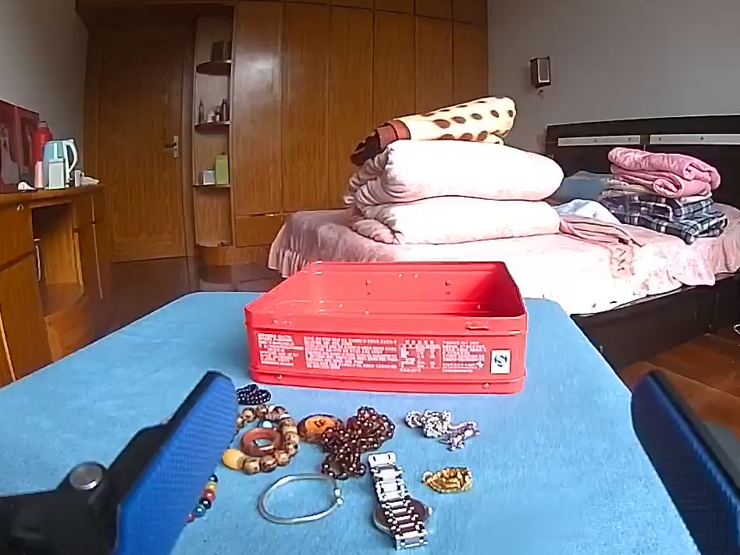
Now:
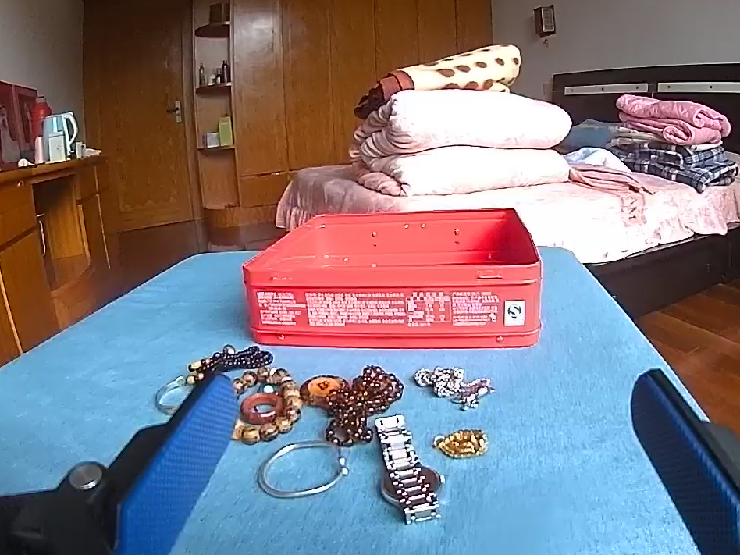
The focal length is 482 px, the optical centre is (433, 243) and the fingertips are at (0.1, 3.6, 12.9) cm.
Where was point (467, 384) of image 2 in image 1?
[454, 426]
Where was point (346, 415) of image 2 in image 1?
[341, 451]
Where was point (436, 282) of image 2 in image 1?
[427, 330]
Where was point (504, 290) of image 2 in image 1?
[491, 340]
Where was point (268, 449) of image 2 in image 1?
[267, 479]
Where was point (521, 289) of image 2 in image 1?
[507, 339]
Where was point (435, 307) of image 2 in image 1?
[425, 354]
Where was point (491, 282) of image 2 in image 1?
[479, 333]
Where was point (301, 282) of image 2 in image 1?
[300, 326]
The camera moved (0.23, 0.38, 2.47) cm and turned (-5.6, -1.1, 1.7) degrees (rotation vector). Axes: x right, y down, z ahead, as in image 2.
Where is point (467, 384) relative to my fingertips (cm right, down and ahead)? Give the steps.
Same point in image 1: (454, 426)
Lens distortion: too large to triangulate
Depth ~ 32.1 cm
Right of the camera ~ 2.3 cm
Down from the camera ~ 9.7 cm
From the fingertips = (right, down, depth) - fingertips = (2.3, 9.7, 32.1) - (0.1, 3.6, 12.9) = (2.2, 6.1, 19.2) cm
Between the fingers? no
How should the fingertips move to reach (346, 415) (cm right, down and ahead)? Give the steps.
Same point in image 1: (341, 451)
Lens distortion: too large to triangulate
Depth ~ 27.5 cm
Right of the camera ~ -5.2 cm
Down from the camera ~ 10.4 cm
From the fingertips = (right, down, depth) - fingertips = (-5.2, 10.4, 27.5) - (0.1, 3.6, 12.9) = (-5.3, 6.8, 14.6) cm
Between the fingers? no
